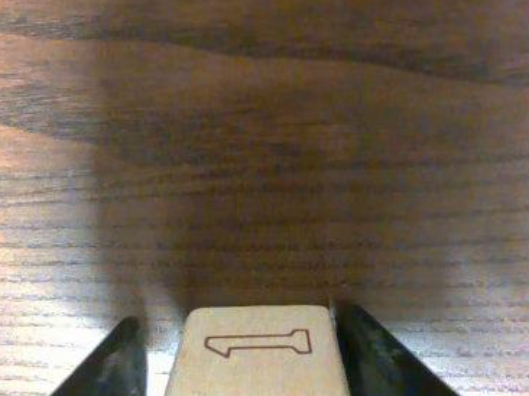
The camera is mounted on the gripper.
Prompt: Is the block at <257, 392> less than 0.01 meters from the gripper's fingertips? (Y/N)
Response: N.

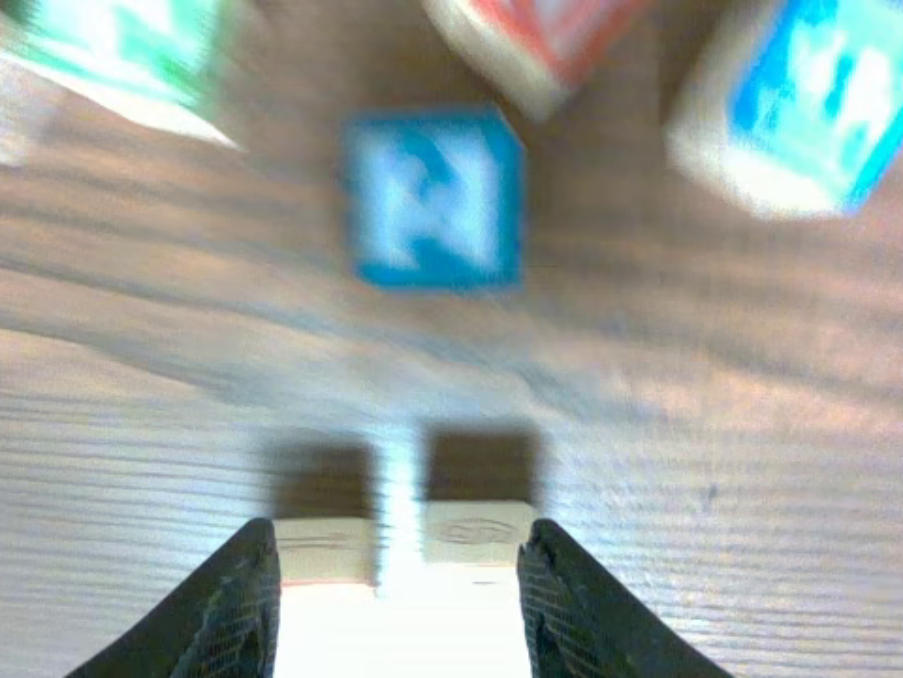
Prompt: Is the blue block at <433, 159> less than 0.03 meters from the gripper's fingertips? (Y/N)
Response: N.

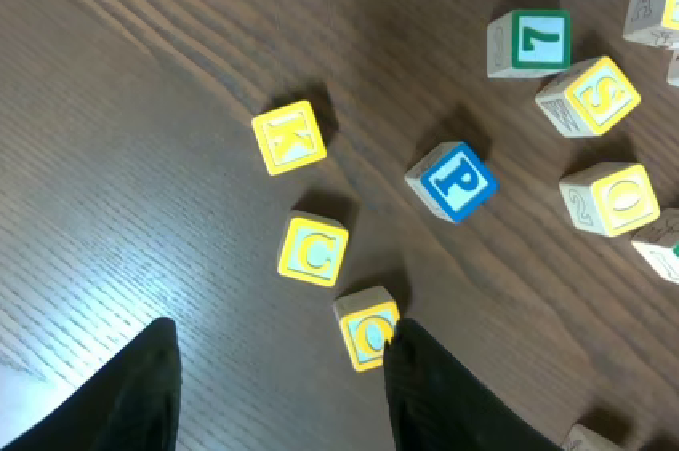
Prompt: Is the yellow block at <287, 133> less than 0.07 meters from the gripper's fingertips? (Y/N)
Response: N.

